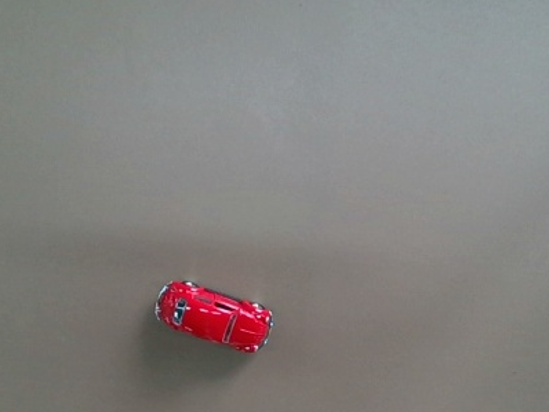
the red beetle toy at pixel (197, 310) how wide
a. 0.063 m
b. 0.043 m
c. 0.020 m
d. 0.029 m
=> b
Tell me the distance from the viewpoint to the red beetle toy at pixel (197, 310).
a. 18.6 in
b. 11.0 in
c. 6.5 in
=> a
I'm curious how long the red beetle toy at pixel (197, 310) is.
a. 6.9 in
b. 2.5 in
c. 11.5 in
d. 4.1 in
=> d
